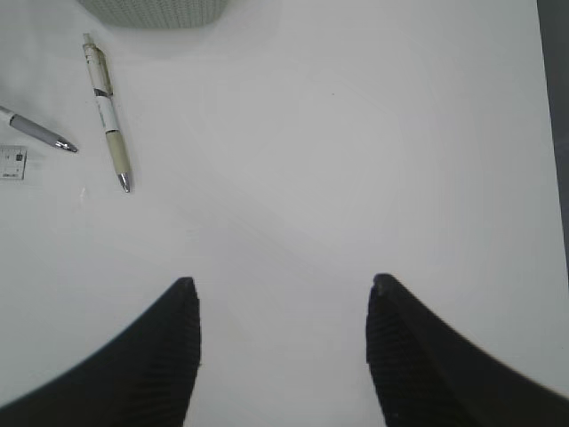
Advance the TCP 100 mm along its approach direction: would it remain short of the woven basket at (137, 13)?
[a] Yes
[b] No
[a]
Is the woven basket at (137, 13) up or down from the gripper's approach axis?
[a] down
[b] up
[b]
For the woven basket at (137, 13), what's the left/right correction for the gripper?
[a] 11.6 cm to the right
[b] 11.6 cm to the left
[b]
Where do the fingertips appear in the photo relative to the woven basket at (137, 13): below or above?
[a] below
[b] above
[a]
